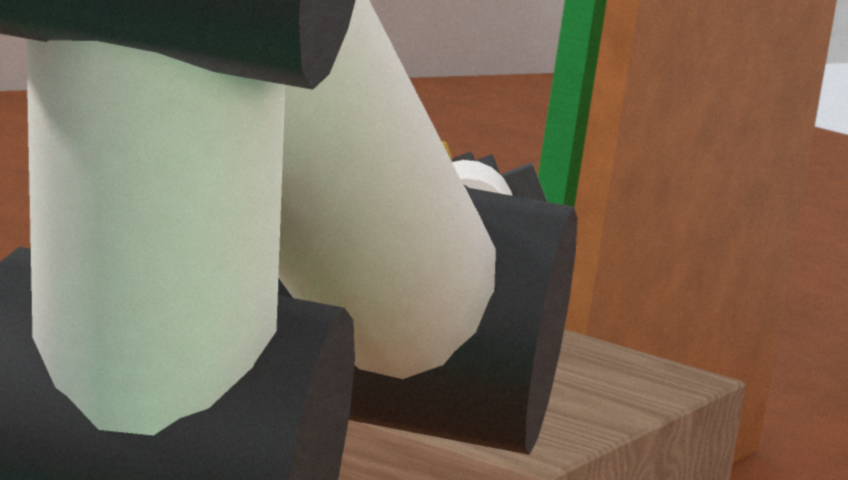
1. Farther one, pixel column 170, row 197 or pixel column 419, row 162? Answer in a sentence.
Of pixel column 170, row 197 and pixel column 419, row 162, the one sitting further away is pixel column 419, row 162.
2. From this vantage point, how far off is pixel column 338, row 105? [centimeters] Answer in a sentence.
Pixel column 338, row 105 lies at roughly 112 cm from the camera.
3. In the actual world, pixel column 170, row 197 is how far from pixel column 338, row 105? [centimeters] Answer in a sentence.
The estimated distance from pixel column 338, row 105 to pixel column 170, row 197 is 10 cm.
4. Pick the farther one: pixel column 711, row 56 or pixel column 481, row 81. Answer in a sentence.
Between pixel column 481, row 81 and pixel column 711, row 56, the one that lies farther from the camera is pixel column 481, row 81.
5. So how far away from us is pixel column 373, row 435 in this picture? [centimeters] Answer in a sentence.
Looking through the camera, pixel column 373, row 435 is about 288 cm away.
